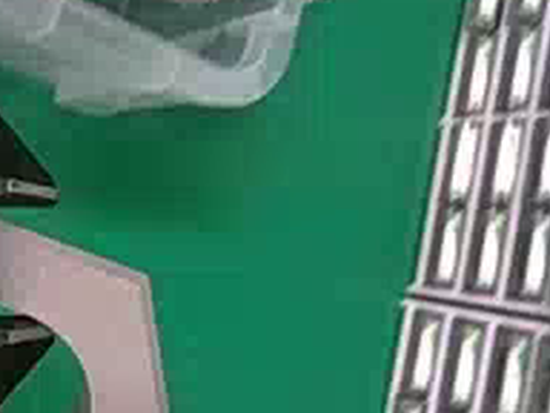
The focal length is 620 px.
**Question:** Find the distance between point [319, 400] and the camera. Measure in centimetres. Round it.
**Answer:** I'd estimate 51 centimeters.

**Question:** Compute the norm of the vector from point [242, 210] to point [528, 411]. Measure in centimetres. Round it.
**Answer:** Straight line: 26 centimeters.

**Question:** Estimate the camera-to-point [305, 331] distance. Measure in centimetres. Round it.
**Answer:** It's about 49 centimeters away.

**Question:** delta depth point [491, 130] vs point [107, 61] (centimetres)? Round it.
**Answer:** By about 30 centimeters.

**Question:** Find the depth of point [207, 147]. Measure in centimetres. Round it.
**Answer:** Maybe 43 centimeters.

